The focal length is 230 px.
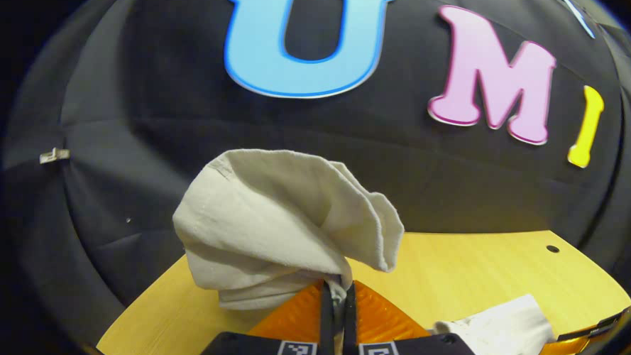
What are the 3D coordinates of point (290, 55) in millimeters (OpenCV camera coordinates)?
(-51, -251, 355)

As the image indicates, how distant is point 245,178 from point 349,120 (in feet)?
1.021

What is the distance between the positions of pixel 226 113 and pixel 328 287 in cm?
42.8

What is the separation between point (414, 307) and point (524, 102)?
1.726ft

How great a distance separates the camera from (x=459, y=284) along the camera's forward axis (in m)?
0.324

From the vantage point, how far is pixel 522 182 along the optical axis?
1.255 ft

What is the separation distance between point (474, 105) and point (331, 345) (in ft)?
1.582

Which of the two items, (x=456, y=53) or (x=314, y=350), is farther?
(x=456, y=53)

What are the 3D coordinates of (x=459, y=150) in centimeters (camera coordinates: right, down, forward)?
(30.2, -6.8, 40.7)

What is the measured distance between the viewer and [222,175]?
0.145 m

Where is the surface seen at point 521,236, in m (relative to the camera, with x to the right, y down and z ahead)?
(0.605, 0.199, 0.446)

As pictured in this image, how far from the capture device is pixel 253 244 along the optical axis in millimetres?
130

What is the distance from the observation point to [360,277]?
0.380 meters

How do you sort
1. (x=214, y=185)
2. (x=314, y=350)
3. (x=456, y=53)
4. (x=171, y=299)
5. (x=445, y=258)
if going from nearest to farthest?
(x=314, y=350) < (x=214, y=185) < (x=171, y=299) < (x=456, y=53) < (x=445, y=258)

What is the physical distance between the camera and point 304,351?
58mm

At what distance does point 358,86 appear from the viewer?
0.374m

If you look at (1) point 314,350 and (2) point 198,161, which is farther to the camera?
(2) point 198,161

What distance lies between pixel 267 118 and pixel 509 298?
62.1cm

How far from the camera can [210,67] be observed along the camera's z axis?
14.99 inches

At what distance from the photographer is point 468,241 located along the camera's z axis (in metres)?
0.467

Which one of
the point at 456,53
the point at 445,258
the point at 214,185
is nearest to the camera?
the point at 214,185

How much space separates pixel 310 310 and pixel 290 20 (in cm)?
46.8

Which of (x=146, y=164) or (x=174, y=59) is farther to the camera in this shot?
(x=146, y=164)
